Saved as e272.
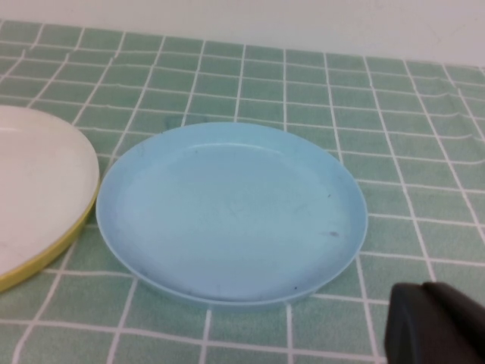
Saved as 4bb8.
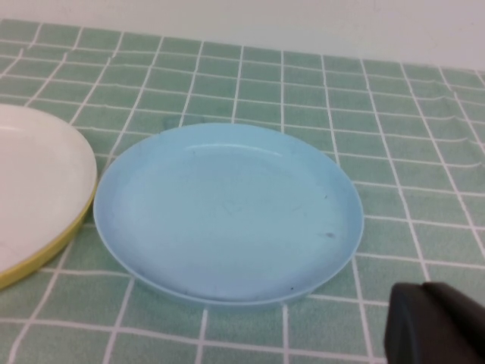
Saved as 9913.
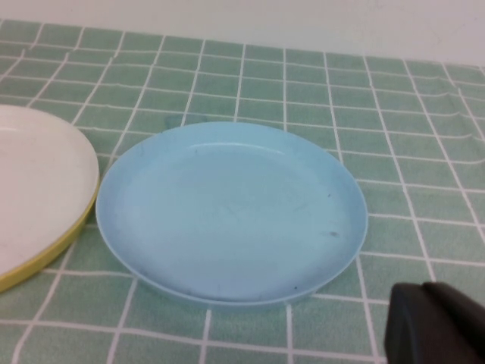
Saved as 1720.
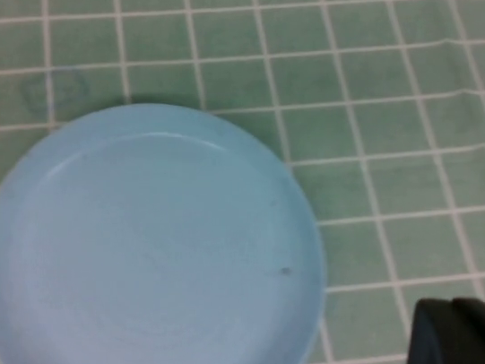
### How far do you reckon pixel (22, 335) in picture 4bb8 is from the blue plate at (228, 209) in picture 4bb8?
15.8 centimetres

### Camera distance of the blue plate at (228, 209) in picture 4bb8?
34.5 centimetres

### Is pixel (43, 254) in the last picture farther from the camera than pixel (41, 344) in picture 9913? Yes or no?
Yes

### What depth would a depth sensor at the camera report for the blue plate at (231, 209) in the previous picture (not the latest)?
34.3 centimetres

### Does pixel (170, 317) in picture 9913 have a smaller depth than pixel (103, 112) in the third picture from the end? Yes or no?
Yes

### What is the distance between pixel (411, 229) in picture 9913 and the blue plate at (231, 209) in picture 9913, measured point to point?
13.7 centimetres

